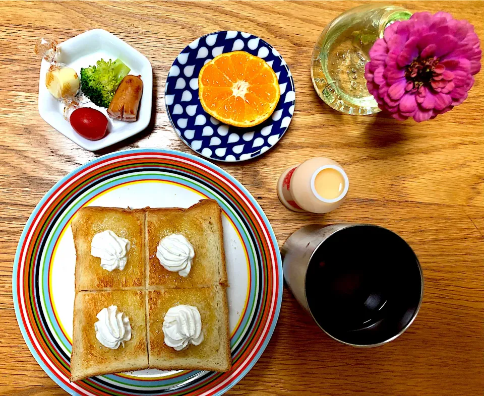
The breadth of the toast slice at (94, 349) is about 5.8 cm.
In the comparison between the buttered toast at (149, 290) and the stainless steel cup at (348, 235), the closer to the camera is the stainless steel cup.
The stainless steel cup at (348, 235) measures 7.7 cm across.
